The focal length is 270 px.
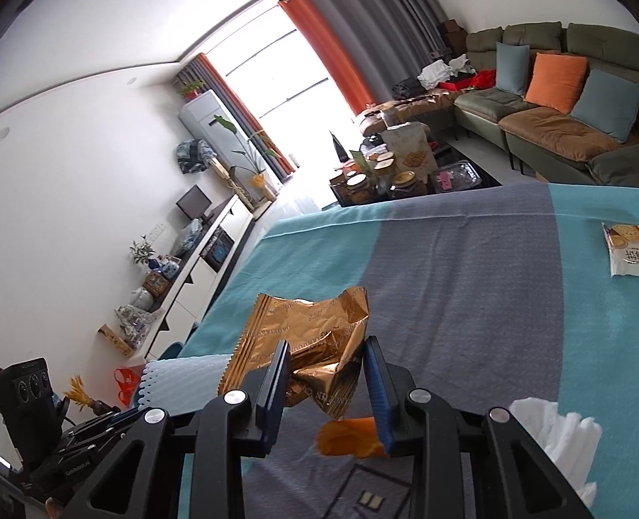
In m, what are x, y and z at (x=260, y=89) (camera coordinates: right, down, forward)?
(-0.797, -2.308, 3.064)

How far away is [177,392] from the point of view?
165 millimetres

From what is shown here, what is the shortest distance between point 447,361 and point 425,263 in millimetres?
86

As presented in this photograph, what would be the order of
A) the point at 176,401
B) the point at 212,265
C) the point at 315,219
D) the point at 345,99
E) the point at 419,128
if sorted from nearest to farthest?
the point at 176,401
the point at 315,219
the point at 419,128
the point at 212,265
the point at 345,99

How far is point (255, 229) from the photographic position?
2774 millimetres

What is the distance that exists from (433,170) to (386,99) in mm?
2596

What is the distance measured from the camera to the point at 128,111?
205.7 cm

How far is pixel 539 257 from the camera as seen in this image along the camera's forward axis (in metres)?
0.142

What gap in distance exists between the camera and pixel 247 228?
109.45 inches

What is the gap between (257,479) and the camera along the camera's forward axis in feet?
0.439

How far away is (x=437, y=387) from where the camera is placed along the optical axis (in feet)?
0.422

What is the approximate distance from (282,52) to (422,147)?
303.5 cm

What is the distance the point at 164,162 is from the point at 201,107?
0.881 meters

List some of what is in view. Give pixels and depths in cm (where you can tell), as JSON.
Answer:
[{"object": "orange peel", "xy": [349, 436], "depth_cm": 11.4}, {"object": "white biscuit packet", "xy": [635, 250]}, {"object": "crumpled gold snack wrapper", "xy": [318, 333], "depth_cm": 12.2}]

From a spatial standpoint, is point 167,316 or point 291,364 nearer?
point 291,364

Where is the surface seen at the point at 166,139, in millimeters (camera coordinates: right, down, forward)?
(-1746, -1401, 2515)

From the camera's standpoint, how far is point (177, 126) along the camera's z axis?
9.020 ft

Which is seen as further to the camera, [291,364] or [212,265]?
[212,265]
